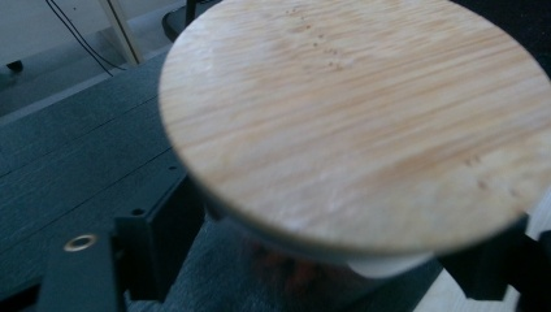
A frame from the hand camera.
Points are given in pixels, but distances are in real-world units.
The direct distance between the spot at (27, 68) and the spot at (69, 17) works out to 0.45 m.
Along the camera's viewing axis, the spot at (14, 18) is 1.27 m out.
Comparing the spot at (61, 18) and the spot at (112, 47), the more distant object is the spot at (112, 47).
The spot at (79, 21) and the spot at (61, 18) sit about 0.08 m from each other.
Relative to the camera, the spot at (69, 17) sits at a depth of 1.38 m.
